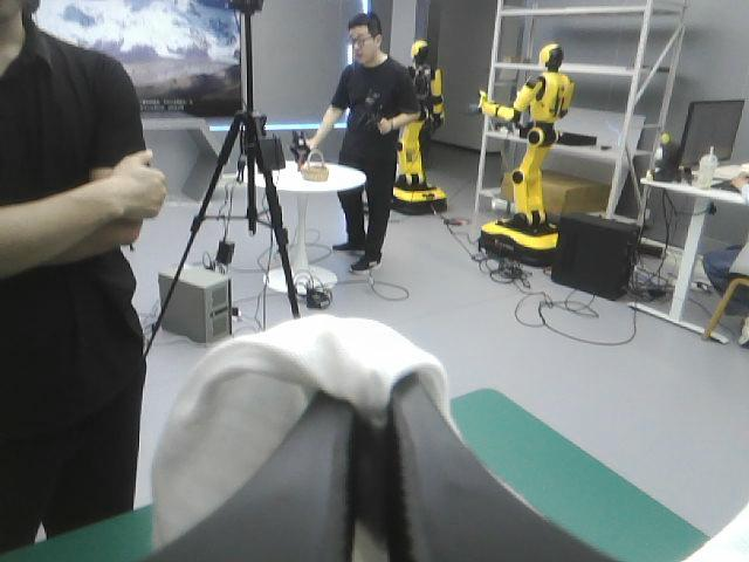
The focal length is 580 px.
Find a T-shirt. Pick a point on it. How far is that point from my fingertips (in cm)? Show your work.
Where the fingertips would meet: at (377, 404), depth ≈ 12.0 cm
T-shirt: at (378, 93), depth ≈ 296.1 cm
Ahead = object depth - fingertip depth = 296.1 - 12.0 = 284.1 cm
Right of the fingertips ≈ 4.3 cm
Down from the fingertips ≈ -84.6 cm
Straight-line distance = √(ahead² + right² + down²) = √(284.1² + 4.3² + (-84.6)²) = 296.5 cm
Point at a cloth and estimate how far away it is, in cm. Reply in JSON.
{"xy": [227, 432], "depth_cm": 11.9}
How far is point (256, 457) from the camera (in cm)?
11.8
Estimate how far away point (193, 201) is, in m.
4.29
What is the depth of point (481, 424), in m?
1.04
